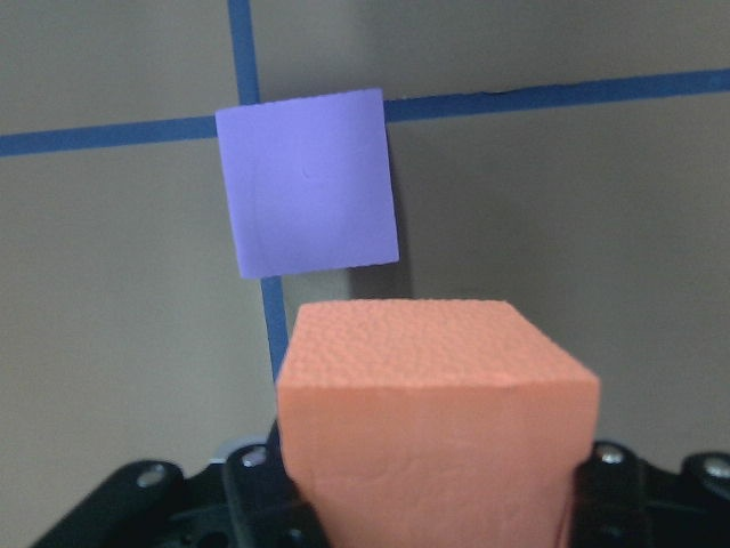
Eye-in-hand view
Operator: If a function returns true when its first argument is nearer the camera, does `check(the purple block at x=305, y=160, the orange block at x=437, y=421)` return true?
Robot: No.
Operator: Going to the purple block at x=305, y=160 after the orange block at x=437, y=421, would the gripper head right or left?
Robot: Left.
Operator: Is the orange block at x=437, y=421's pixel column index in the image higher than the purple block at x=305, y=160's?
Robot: Yes.
